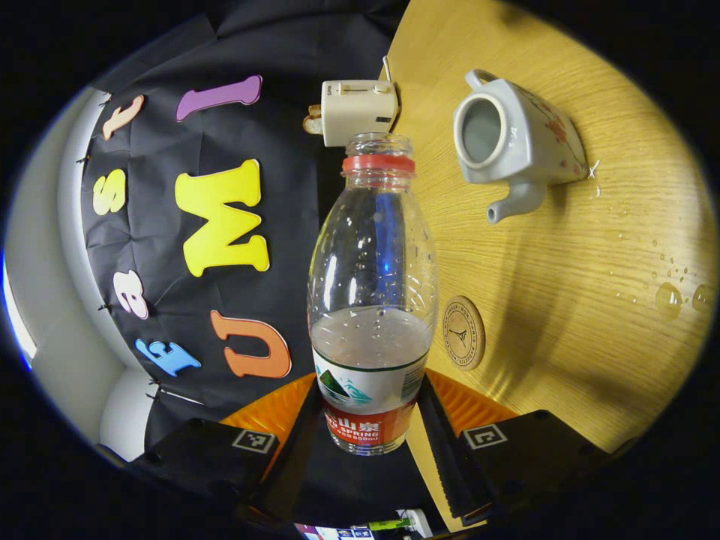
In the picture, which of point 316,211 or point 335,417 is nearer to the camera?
point 335,417

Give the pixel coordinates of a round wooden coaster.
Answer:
(465,333)

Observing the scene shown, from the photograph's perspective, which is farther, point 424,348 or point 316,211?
point 316,211

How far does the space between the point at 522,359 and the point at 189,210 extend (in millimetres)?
772

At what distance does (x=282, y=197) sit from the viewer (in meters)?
0.555

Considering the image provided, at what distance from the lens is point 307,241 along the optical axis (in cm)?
58.9

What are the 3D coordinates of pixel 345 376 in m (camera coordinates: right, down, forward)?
(-0.007, 0.051, 0.093)

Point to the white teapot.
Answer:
(519, 142)

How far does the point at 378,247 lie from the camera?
86 mm

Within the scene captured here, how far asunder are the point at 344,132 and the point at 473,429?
528 millimetres

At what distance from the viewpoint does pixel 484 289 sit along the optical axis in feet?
0.684

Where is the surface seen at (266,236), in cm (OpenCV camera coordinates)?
(-24.0, -9.8, 57.9)

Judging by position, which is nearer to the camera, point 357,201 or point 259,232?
point 357,201

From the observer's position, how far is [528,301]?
148 millimetres

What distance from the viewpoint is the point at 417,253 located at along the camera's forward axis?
89 millimetres

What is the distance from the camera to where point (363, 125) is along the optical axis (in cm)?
38.6

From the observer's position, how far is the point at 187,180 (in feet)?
1.673

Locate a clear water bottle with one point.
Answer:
(373, 270)

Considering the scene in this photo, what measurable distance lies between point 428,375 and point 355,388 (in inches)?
2.00

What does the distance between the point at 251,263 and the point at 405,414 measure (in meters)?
0.584
